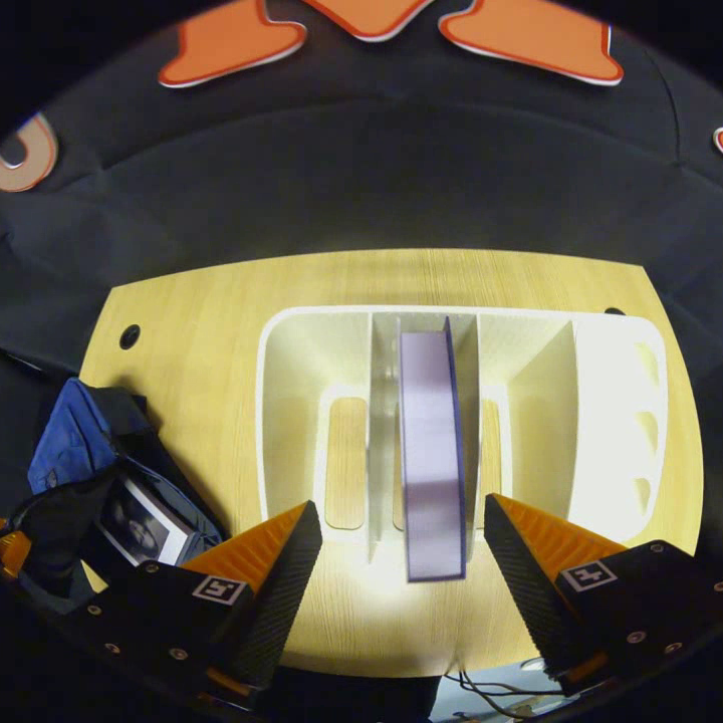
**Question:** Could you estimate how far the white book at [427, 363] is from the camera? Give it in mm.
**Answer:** 164 millimetres

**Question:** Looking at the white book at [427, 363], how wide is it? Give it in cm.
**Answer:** 2.8 centimetres

